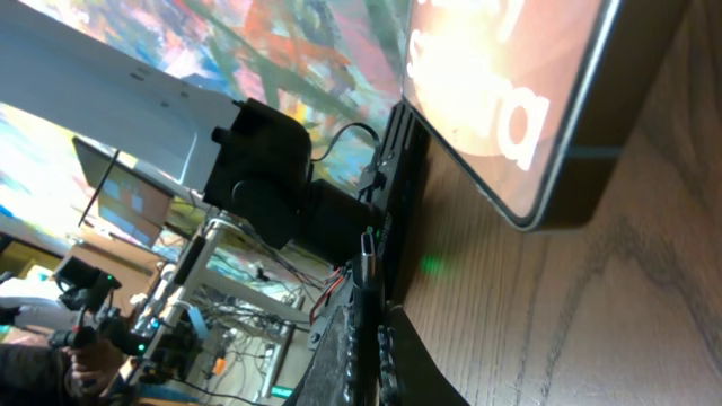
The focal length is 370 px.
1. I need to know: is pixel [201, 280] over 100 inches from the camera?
no
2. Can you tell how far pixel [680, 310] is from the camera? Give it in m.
0.142 metres
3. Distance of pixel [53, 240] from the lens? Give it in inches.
163.3 inches
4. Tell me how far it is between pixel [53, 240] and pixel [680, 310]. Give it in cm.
540.6 centimetres
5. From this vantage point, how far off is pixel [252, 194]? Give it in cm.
25.8 centimetres
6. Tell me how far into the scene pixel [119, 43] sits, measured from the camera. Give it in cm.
109.8 centimetres
